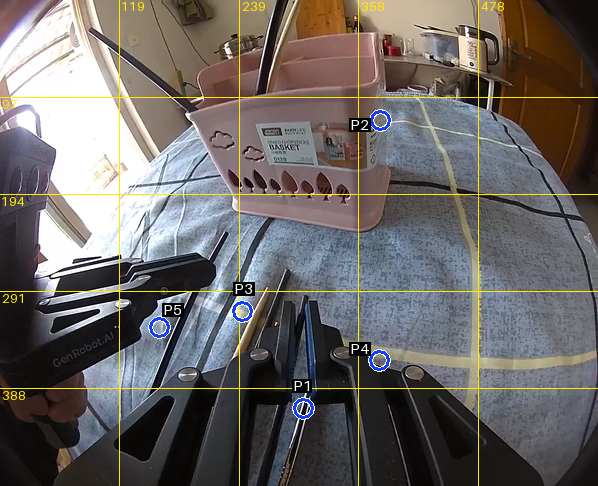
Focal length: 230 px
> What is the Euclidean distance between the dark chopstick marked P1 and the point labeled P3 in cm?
7.6
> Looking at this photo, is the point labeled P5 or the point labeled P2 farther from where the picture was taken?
point labeled P5
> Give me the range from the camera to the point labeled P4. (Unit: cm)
11.1
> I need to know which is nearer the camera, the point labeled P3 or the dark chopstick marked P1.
dark chopstick marked P1
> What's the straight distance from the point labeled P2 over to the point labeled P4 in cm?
14.3
